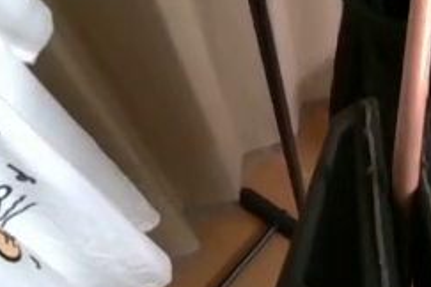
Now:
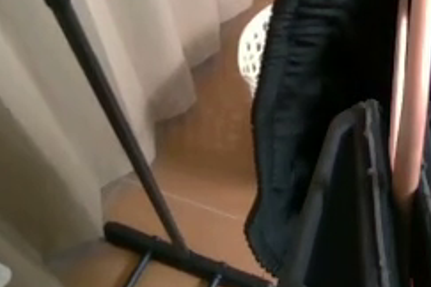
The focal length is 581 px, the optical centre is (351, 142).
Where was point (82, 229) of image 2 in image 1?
[221, 189]
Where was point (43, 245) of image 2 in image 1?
[187, 197]
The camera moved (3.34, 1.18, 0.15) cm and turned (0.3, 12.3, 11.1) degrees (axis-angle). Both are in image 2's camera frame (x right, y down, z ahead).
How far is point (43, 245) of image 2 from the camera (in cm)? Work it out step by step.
Match in image 1: (187, 197)
Lens distortion: too large to triangulate
Estimated depth ≈ 115.2 cm
